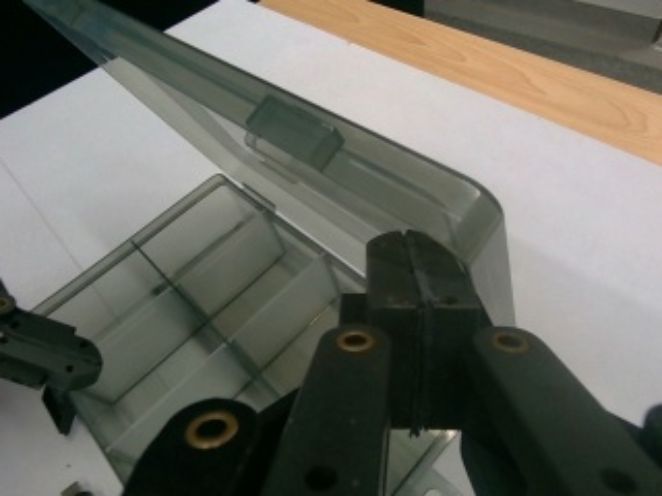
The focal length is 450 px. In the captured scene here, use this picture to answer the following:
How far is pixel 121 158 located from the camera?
382mm

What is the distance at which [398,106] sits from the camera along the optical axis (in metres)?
0.359

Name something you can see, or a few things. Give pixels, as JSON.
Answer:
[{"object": "tilted lid", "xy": [340, 164]}]

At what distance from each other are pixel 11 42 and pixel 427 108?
616 millimetres

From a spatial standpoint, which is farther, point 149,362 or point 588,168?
point 588,168

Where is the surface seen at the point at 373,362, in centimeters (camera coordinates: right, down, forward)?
(0.6, 1.7, 6.7)

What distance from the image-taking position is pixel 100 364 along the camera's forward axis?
20.1 cm

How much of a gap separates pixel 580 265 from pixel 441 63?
0.257 m

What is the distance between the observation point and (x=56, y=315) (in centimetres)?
24.5

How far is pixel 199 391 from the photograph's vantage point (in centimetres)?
21.2

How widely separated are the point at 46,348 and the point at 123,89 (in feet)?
1.061

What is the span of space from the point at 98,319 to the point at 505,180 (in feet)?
0.873

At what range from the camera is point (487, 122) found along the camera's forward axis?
1.079 feet

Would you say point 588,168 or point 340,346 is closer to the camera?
point 340,346

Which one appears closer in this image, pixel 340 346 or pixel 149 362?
pixel 340 346

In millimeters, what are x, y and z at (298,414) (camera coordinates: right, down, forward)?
(-4, 21, 57)

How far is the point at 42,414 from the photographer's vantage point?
253 mm

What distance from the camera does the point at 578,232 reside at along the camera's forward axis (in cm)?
25.7
